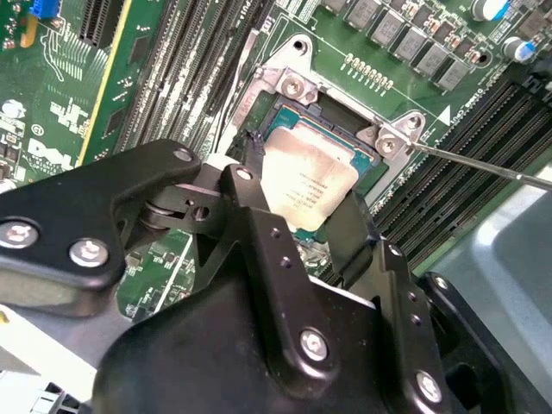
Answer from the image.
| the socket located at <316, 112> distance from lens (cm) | 13.9 |
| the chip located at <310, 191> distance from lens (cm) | 14.9 |
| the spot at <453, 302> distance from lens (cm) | 10.7 |
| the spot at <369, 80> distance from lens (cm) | 13.4 |
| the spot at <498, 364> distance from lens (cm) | 8.7 |
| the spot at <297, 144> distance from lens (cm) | 14.0 |
